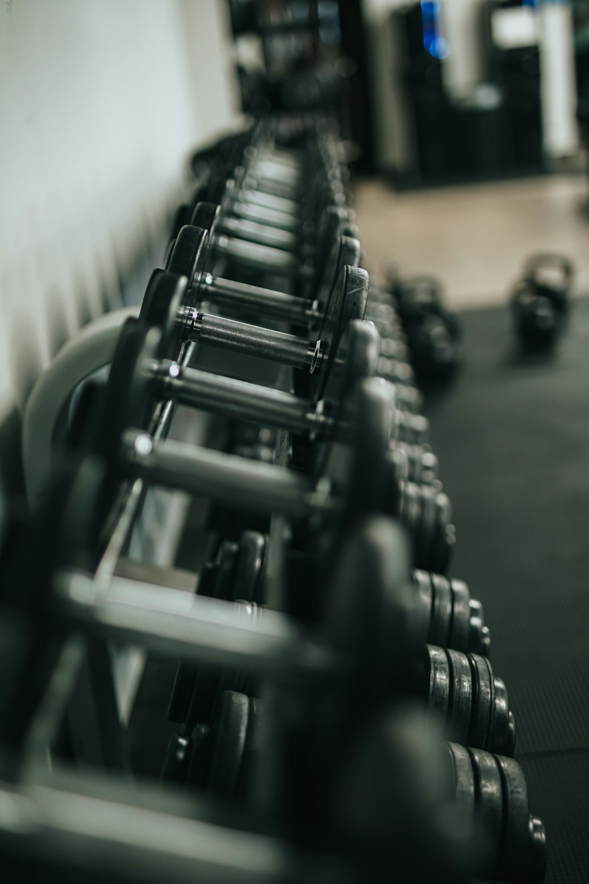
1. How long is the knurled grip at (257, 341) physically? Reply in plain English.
The longest measurement of the knurled grip at (257, 341) is around 0.4 ft.
